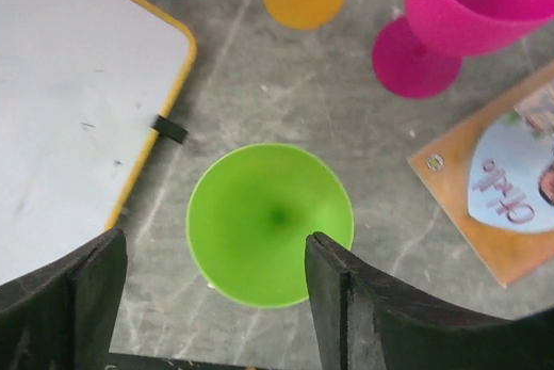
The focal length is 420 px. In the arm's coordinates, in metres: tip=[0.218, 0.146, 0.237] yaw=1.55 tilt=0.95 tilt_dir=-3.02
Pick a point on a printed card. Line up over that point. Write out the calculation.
Printed card: at (506, 187)
Spot straight below the gripper: (265, 224)
Gap right in the picture: about 0.188 m
Gap up in the picture: about 0.031 m
Picture right, in the arm's axes = (cos(yaw), sin(yaw)) = (cos(1.55), sin(1.55)) = (0.021, 1.000)
Picture up, in the arm's axes = (-sin(yaw), cos(yaw)) = (-1.000, 0.021)
Move = gap right * picture right + gap up * picture up = 0.188 * (0.021, 1.000) + 0.031 * (-1.000, 0.021) = (-0.027, 0.189) m
Goal = tip + move = (0.218, 0.146) + (-0.027, 0.189) = (0.191, 0.335) m
Length of the move = sqrt((-0.027)^2 + 0.189^2) = 0.191 m
Lined up before moving (within 0.02 m)? 0.191 >= 0.02, so no
